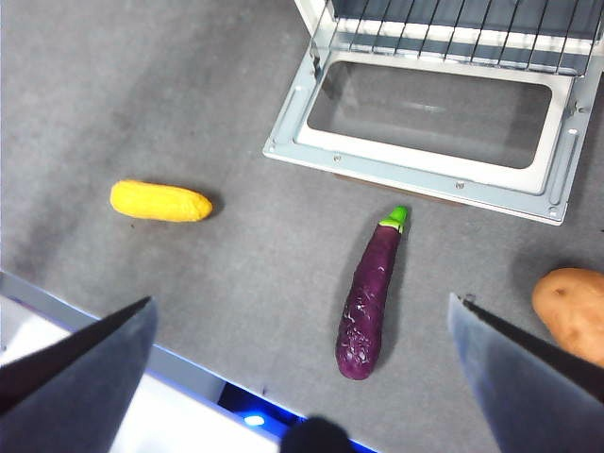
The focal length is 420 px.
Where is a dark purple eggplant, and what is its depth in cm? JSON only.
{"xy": [365, 297], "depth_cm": 38.7}
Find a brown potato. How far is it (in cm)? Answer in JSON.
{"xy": [569, 311], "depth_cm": 32.4}
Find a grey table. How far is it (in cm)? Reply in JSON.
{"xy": [189, 94], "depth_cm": 56.9}
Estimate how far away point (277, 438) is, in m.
0.419
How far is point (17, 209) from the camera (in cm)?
60.6
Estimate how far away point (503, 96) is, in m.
0.442
